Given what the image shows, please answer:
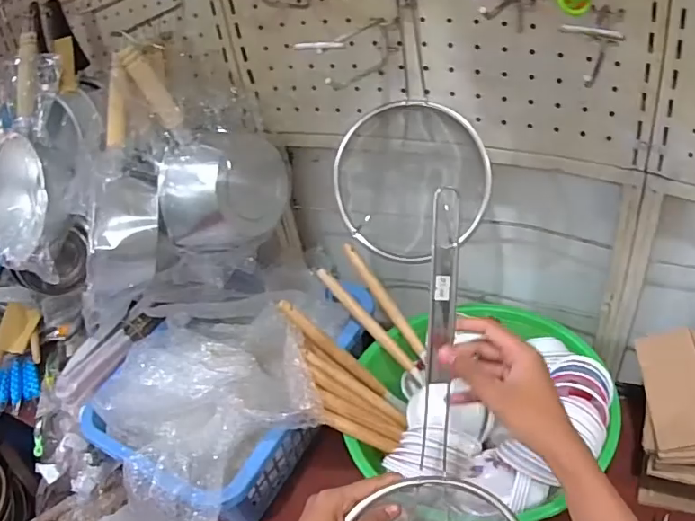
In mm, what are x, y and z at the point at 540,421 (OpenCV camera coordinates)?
(152, 124, 403)

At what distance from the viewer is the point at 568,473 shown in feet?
1.26

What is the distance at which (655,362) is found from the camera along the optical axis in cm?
58.8

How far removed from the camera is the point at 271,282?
2.812ft

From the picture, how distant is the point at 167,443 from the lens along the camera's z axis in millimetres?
639

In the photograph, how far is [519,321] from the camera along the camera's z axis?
74.3 cm

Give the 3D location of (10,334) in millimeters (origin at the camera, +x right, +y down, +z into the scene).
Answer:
(-694, 115, 978)

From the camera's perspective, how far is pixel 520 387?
0.42 metres

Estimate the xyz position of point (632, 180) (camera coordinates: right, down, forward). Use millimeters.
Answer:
(320, -103, 572)

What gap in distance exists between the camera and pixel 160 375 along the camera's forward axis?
0.66 metres

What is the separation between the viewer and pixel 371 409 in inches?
25.27

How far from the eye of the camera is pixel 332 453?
0.78 meters
